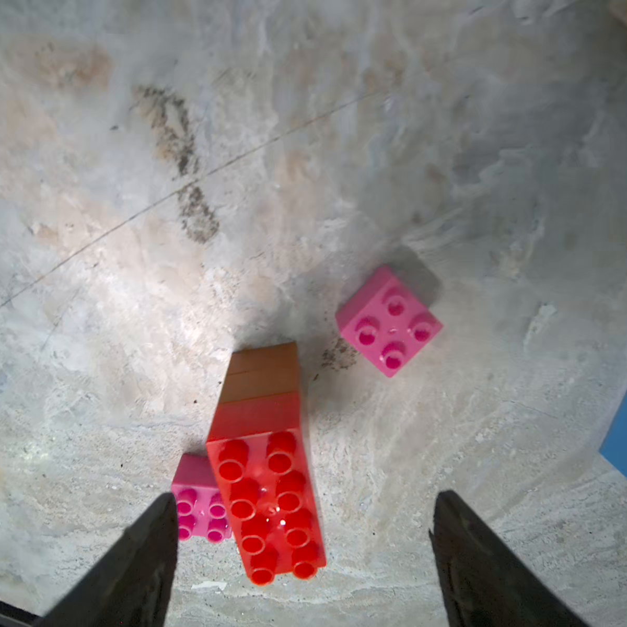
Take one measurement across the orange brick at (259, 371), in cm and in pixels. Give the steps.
Physical size ≈ 3.1 cm
Endpoints: (225, 377), (299, 366)
Size in the image = √((299 − 225)² + (377 − 366)²) = 75 px
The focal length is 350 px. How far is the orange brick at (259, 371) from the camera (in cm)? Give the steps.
Distance from the camera = focal length × physical size / size in the image = 350 × 3.1 / 75 = 14.5 cm
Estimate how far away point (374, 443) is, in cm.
19.0
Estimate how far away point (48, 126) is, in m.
0.13
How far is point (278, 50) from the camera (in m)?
0.13
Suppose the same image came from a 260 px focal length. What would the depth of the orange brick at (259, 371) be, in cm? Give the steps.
Distance from the camera = focal length × physical size / size in the image = 260 × 3.1 / 75 = 10.7 cm
